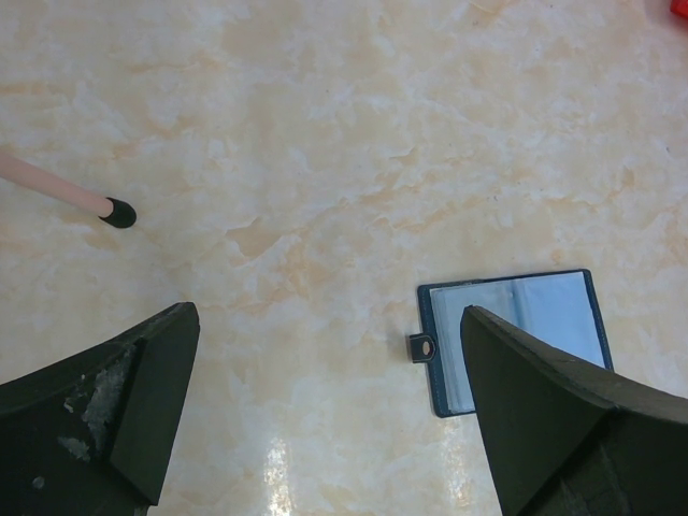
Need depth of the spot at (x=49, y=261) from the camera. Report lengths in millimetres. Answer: roughly 331 millimetres
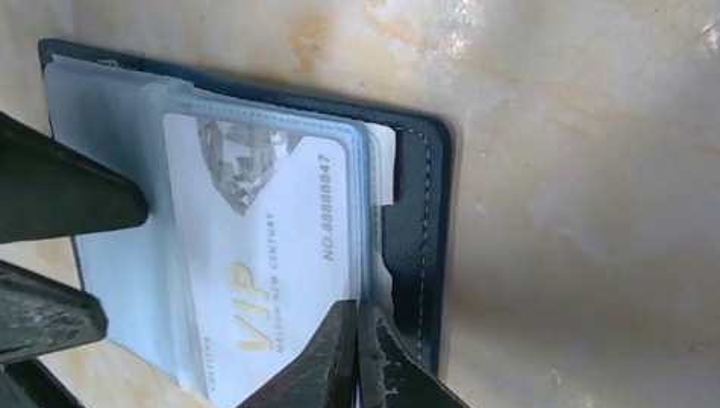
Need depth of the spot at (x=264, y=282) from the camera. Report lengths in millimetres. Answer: roughly 166 millimetres
